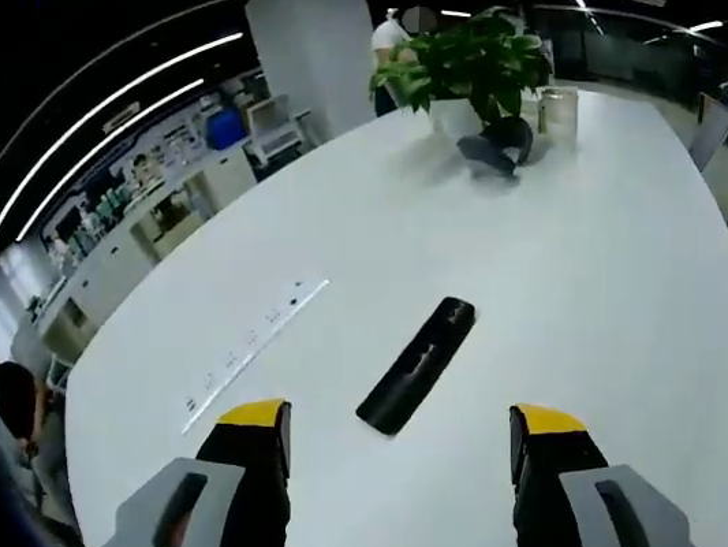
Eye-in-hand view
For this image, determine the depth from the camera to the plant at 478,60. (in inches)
Roughly 16.8 in.
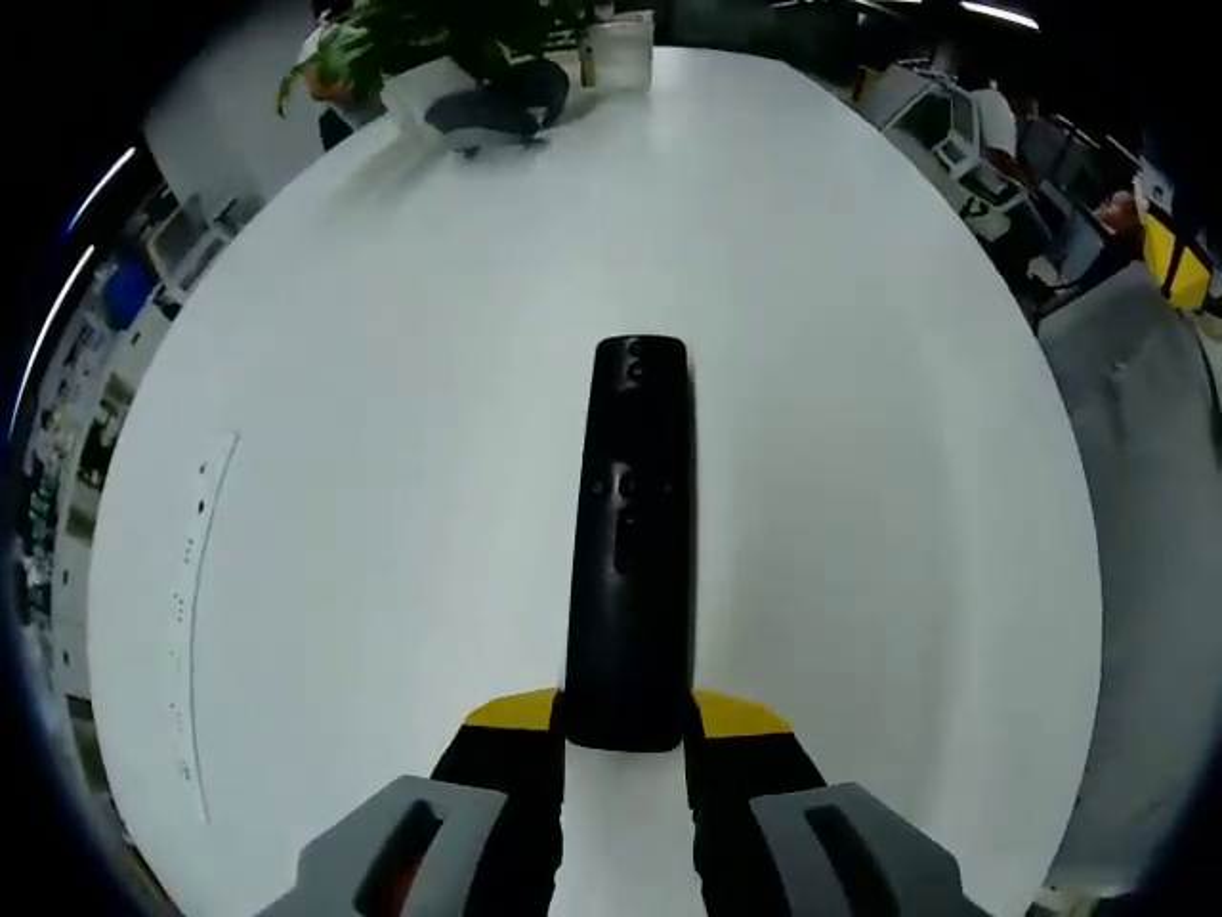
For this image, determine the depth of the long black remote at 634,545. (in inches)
Roughly 4.8 in.
